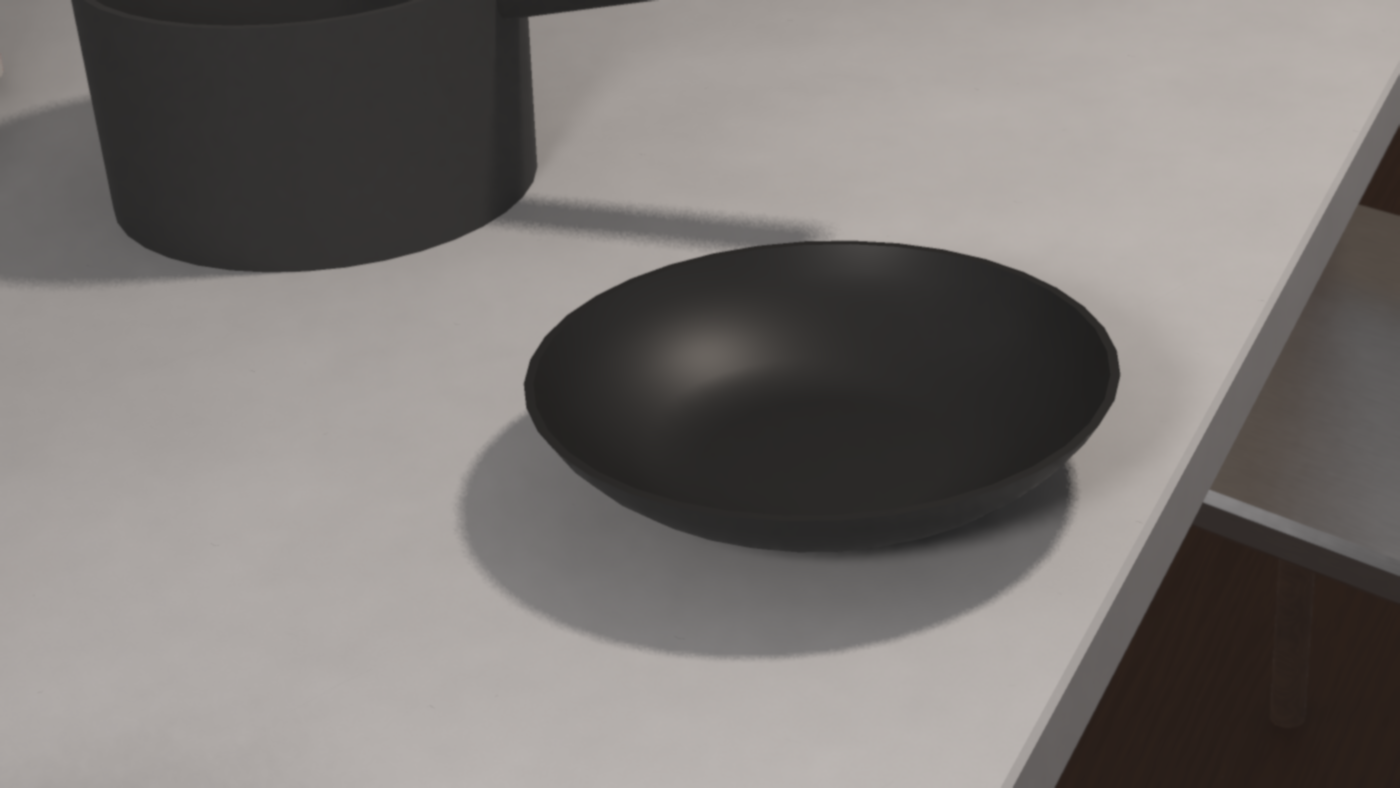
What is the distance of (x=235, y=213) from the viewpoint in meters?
0.964

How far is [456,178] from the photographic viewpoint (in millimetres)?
980

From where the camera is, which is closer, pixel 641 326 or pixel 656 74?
pixel 641 326

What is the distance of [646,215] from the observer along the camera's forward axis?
1.000m

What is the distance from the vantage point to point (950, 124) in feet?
3.480

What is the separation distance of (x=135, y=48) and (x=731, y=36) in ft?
0.996

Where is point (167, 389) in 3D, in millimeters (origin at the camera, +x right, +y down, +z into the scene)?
(-178, -2, 897)

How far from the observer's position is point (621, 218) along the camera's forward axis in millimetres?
998

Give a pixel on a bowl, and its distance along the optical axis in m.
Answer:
(822, 392), 0.862 m

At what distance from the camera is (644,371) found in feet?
2.809

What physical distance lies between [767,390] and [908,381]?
46 millimetres

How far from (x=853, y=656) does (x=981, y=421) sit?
127mm

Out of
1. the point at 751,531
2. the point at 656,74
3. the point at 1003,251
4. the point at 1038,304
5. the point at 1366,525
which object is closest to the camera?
the point at 751,531

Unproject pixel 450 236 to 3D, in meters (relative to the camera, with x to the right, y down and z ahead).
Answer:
(-0.092, -0.058, 0.988)

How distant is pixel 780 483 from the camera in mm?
812

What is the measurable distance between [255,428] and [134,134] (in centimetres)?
15.7

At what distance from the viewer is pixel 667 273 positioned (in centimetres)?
87.3

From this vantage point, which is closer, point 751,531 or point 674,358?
point 751,531
